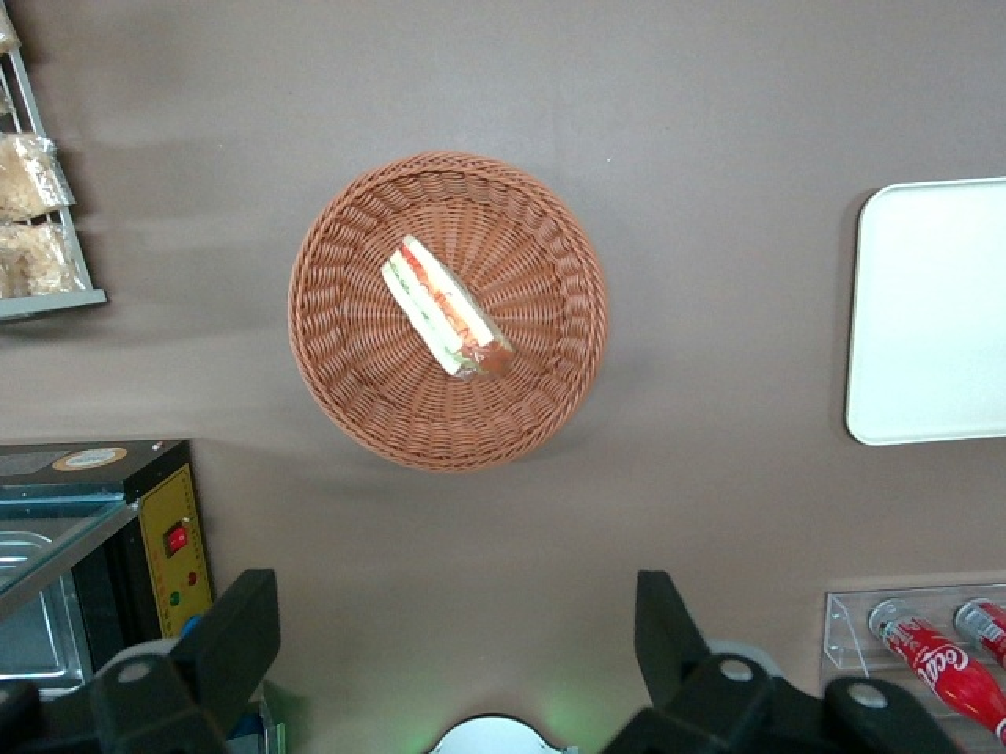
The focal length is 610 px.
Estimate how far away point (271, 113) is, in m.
0.57
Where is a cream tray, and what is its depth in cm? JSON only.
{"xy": [936, 314], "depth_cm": 61.7}
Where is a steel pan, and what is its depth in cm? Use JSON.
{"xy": [41, 632], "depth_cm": 55.7}
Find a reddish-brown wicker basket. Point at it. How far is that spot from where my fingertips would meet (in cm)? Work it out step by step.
Where the fingertips would meet: at (461, 580), depth ≈ 16.3 cm
Reddish-brown wicker basket: at (338, 379), depth ≈ 59.3 cm
Forward = object depth - fingertip depth = 59.3 - 16.3 = 43.0 cm
Right of the fingertips ≈ -15.2 cm
Down from the fingertips ≈ -5.8 cm
Distance = √(forward² + right² + down²) = √(43.0² + (-15.2)² + (-5.8)²) = 46.0 cm
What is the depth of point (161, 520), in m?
0.58
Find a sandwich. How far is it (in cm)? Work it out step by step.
Position in the image: (444, 307)
Edge pixels: (418, 332), (467, 293)
Apparent size = √((467 - 418)² + (332 - 293)²) = 63 px
Real size ≈ 5.4 cm
Distance = focal length × real size / apparent size = 610 × 5.4 / 63 = 52.3 cm
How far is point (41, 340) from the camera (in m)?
0.61
